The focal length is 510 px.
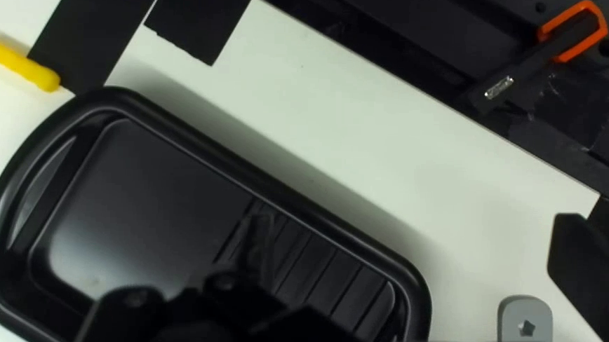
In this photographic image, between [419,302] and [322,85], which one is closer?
[419,302]

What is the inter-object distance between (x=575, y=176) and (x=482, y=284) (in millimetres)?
107

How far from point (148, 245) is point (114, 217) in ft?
0.092

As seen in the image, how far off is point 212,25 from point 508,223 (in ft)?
0.723

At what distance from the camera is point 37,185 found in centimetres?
30.6

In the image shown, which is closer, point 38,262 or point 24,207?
point 24,207

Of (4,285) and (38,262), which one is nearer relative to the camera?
(4,285)

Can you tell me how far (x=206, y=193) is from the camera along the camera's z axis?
0.322 meters

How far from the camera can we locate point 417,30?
35.1cm

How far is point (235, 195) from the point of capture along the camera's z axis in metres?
0.320

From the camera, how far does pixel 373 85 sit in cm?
31.5

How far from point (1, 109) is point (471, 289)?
0.318 meters

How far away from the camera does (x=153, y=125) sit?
0.297 m

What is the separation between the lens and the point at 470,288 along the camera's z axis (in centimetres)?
31.5

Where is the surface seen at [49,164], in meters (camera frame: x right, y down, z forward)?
(-0.151, -0.004, 0.307)

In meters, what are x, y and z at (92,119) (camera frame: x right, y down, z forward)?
(-0.126, -0.031, 0.309)

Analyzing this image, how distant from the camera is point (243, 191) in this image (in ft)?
1.047

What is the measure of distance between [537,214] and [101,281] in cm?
27.3

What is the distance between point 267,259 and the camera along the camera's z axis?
0.140 metres

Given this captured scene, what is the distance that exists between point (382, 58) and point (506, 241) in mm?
155

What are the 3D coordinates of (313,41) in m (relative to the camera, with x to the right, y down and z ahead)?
(0.006, -0.080, 0.317)

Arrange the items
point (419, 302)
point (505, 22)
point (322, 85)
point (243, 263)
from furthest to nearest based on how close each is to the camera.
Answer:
point (505, 22), point (322, 85), point (419, 302), point (243, 263)

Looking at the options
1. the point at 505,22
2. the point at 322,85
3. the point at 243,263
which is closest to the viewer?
the point at 243,263
